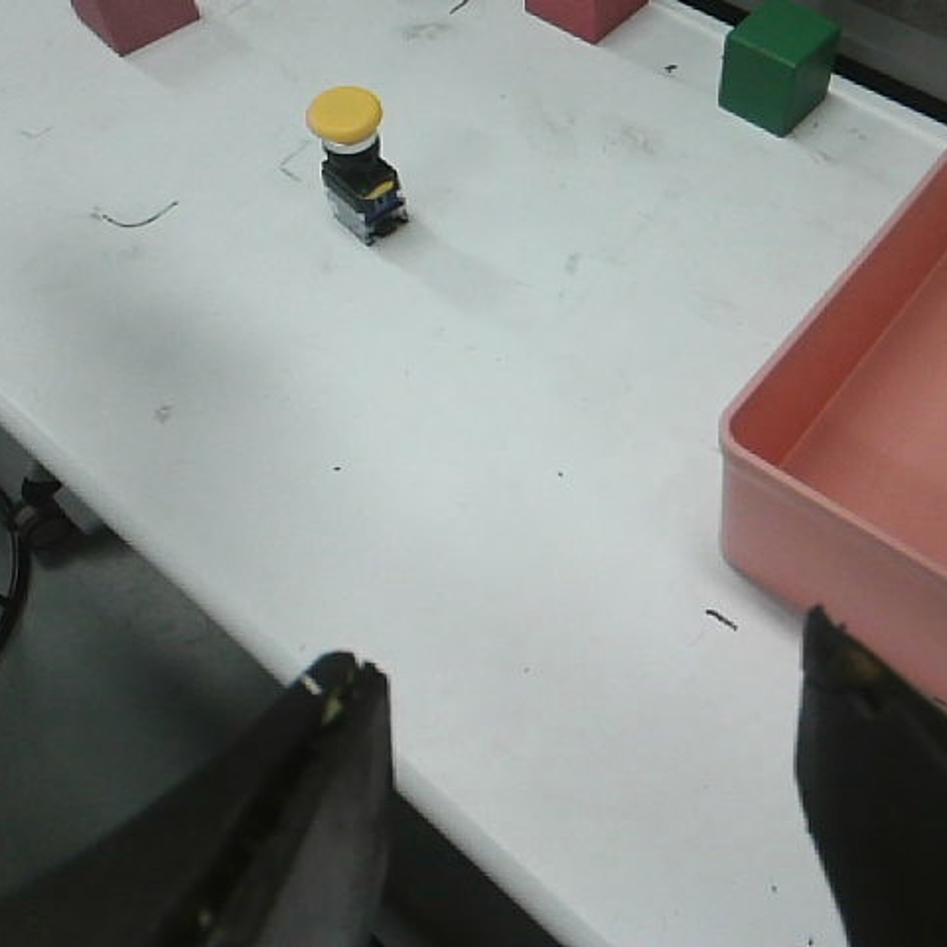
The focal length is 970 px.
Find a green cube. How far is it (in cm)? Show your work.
Pixel: (778, 54)
Endpoints: (726, 38), (826, 88)
Apparent size = √((826 − 726)² + (88 − 38)²) = 112 px
True size ≈ 6.8 cm
Distance = focal length × true size / apparent size = 970 × 6.8 / 112 = 58.9 cm
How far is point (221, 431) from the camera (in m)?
0.47
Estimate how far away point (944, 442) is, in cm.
46.2
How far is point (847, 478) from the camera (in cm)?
45.3
